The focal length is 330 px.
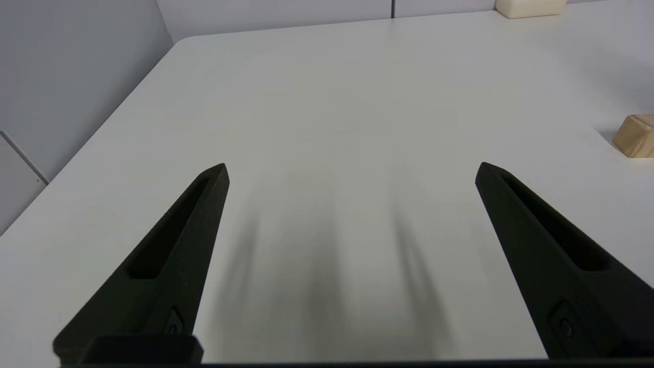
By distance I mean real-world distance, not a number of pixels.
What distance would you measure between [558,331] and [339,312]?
0.122 metres

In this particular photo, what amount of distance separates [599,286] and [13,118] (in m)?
0.393

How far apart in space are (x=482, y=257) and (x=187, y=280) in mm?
177

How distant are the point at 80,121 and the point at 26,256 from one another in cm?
18.0

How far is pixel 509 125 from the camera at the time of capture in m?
0.305

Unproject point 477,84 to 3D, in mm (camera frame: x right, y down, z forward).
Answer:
(164, -117, 369)

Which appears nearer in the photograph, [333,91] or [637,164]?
[637,164]

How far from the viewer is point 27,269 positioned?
0.223m

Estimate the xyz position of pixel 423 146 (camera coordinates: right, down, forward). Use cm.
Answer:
(8.1, -3.7, 29.2)

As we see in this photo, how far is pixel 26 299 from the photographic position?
206 millimetres

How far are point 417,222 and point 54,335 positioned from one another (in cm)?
22.9

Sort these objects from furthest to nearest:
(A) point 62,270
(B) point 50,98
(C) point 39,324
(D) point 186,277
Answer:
(B) point 50,98
(A) point 62,270
(C) point 39,324
(D) point 186,277

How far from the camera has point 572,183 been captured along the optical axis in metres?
0.245

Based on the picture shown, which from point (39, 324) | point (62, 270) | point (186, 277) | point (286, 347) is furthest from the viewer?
point (62, 270)

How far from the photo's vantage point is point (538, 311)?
0.086 metres

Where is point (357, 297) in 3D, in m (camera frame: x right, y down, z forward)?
(0.015, 0.063, 0.190)

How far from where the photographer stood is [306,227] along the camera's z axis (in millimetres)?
232

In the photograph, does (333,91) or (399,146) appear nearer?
(399,146)

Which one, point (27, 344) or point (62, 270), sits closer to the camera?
point (27, 344)

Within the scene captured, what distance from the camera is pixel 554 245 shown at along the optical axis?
8.0cm

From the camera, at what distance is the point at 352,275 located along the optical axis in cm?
20.1

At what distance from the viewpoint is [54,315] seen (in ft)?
0.642

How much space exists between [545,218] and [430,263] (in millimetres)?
118
